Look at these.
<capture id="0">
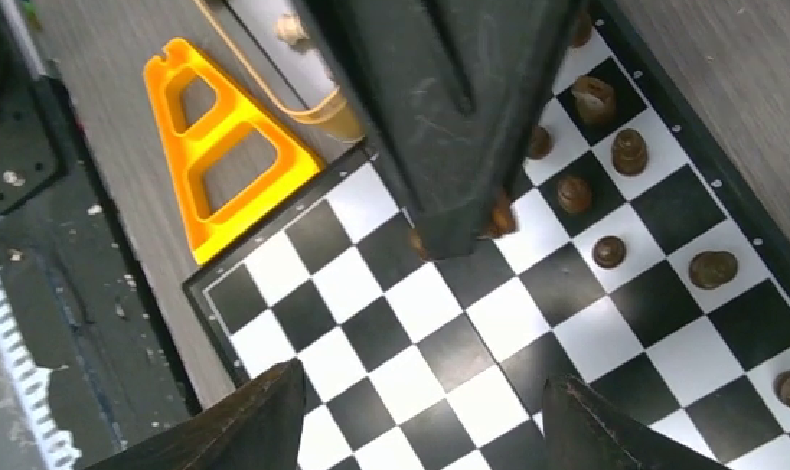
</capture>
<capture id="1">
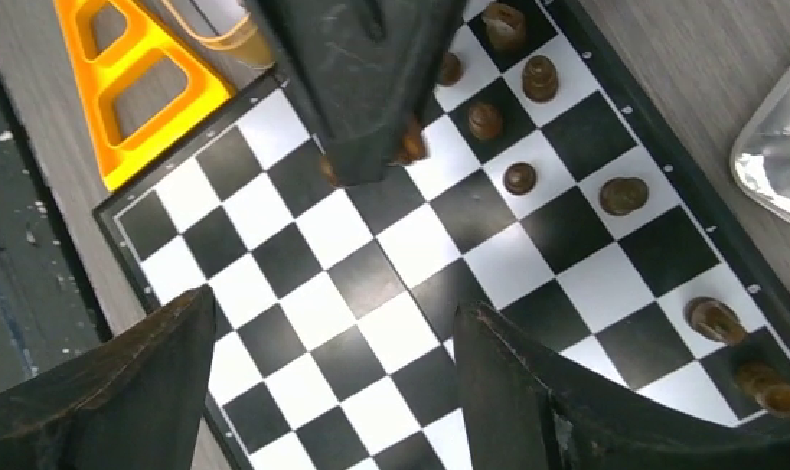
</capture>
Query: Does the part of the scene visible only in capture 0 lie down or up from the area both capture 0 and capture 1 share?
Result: Up.
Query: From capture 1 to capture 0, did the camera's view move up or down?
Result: Up.
